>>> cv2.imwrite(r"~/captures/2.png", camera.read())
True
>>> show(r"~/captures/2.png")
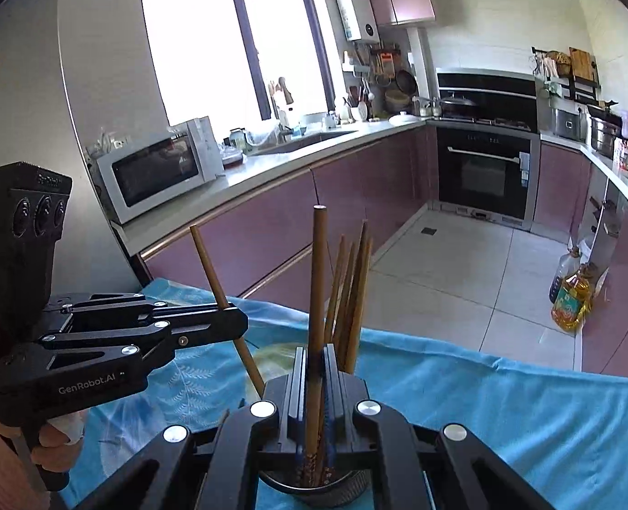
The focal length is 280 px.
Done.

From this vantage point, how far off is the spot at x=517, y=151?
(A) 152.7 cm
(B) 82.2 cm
(A)
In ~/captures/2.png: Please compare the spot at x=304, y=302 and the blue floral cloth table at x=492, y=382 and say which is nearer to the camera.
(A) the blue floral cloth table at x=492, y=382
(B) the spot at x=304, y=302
(A)
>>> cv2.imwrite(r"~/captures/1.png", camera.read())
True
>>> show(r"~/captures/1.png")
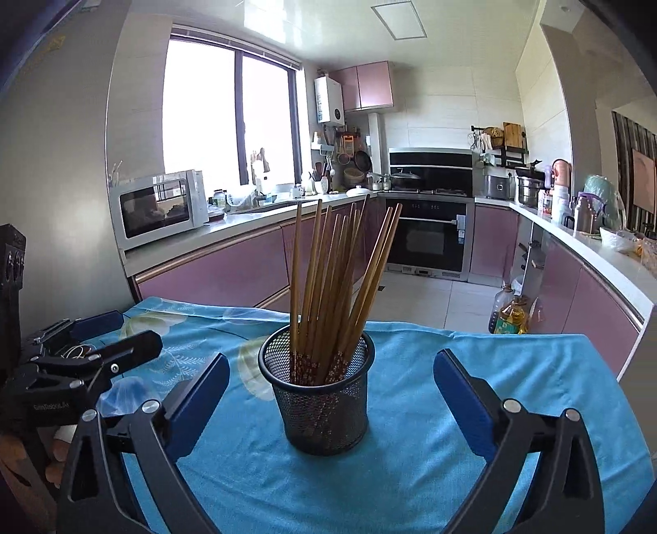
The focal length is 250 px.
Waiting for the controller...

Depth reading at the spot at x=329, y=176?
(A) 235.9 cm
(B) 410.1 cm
(A)
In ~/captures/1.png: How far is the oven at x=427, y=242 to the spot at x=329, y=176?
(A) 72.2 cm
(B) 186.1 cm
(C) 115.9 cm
(C)
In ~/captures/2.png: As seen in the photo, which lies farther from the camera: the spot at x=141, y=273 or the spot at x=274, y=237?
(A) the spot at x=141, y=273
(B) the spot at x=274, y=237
(B)
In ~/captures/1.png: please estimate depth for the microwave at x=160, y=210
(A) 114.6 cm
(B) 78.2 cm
(B)
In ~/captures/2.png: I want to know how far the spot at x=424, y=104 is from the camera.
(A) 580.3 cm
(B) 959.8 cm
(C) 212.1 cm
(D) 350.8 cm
(C)
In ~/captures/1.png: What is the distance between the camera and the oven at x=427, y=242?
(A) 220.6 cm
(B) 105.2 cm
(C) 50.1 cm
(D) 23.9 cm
(A)
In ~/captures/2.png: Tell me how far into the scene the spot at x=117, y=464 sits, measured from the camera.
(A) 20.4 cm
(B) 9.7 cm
(A)
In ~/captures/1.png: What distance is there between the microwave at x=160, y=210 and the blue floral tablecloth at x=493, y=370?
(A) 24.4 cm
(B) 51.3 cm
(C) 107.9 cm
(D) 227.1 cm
(C)
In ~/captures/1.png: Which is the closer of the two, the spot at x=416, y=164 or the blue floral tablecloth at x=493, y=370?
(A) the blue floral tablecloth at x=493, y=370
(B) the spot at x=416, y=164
(A)
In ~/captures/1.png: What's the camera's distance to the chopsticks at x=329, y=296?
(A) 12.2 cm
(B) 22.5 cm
(B)
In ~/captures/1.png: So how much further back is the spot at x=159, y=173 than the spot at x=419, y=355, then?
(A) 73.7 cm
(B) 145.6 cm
(A)
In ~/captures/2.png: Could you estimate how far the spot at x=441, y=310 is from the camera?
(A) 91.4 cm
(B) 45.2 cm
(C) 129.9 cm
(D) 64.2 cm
(C)
